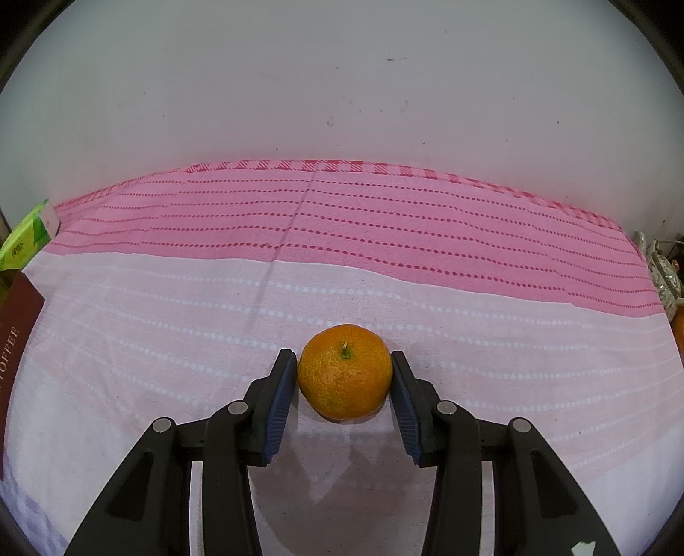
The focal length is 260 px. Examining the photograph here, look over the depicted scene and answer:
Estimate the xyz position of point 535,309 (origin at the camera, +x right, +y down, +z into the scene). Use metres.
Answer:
(0.139, 0.014, 0.148)

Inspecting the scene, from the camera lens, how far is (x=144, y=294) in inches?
6.01

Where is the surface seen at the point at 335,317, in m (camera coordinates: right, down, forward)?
(-0.002, 0.015, 0.144)

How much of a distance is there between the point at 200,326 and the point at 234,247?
0.220 ft

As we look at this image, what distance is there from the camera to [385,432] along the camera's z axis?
0.104 meters

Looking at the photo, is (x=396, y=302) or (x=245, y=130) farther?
(x=245, y=130)

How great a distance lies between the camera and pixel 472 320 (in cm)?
14.3

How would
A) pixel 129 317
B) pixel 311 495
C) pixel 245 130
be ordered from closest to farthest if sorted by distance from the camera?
pixel 311 495 < pixel 129 317 < pixel 245 130

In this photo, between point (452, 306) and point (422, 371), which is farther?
point (452, 306)

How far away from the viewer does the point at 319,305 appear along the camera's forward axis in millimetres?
149

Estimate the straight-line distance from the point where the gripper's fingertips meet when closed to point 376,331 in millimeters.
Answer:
25

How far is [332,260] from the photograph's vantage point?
0.562 ft

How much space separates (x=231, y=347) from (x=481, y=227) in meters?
0.210

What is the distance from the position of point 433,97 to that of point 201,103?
0.251 metres

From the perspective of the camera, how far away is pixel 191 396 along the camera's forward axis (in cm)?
11.1

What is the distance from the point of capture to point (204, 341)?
0.132 m

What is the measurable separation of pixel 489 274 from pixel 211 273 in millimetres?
195

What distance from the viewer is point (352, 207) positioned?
20.8cm

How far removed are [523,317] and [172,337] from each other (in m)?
0.222

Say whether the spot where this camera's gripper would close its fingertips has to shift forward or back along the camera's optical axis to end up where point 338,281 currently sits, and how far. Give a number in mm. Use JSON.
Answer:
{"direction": "forward", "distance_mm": 31}

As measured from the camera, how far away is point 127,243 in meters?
0.190

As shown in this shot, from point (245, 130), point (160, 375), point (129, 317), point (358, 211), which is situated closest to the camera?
point (160, 375)

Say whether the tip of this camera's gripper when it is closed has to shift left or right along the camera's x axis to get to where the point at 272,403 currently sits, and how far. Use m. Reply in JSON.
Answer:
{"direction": "left", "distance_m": 0.023}

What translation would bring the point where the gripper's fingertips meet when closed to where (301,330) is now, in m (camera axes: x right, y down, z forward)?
(-0.021, -0.014, 0.009)

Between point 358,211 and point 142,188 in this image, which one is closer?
point 358,211

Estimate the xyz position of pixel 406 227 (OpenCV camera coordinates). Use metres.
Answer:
(0.052, -0.047, 0.194)

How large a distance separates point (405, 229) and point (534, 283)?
113mm
